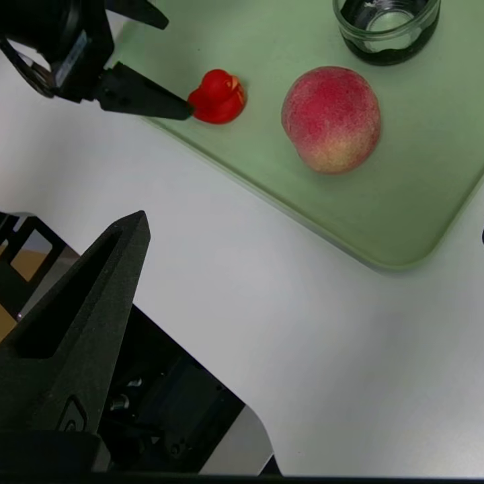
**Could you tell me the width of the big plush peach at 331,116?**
I'd say 66 mm.

